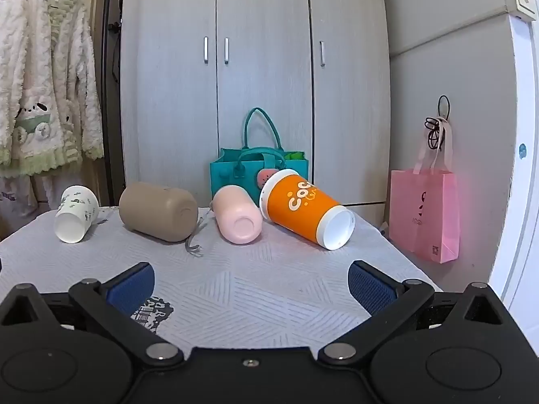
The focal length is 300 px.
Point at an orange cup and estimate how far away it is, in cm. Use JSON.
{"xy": [289, 201], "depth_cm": 41.6}
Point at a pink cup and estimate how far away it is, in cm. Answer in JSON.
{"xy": [238, 216], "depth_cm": 38.6}
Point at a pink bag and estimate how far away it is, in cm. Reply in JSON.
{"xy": [424, 201], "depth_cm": 82.3}
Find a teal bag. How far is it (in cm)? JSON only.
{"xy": [240, 174], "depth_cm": 87.9}
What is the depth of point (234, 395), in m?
0.045
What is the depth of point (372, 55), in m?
1.034
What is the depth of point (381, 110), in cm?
109.5
